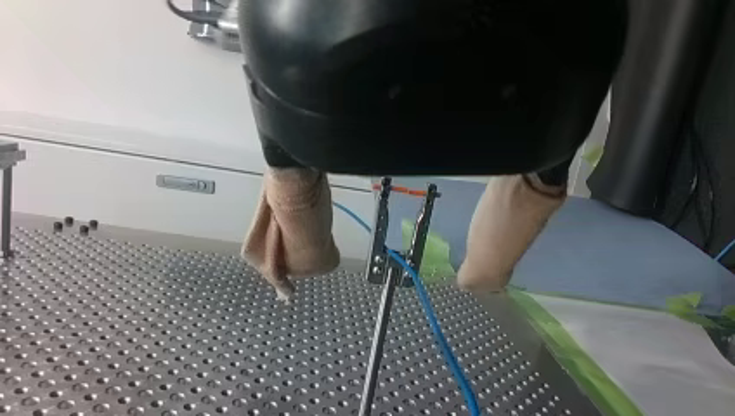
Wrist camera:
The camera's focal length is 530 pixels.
The clip post seen at x=377, y=364 has a depth from the camera of 13.1 in.
The point at x=224, y=368 has a depth from the camera of 15.5 in.
The point at x=82, y=363 has a depth from the camera of 14.6 in.
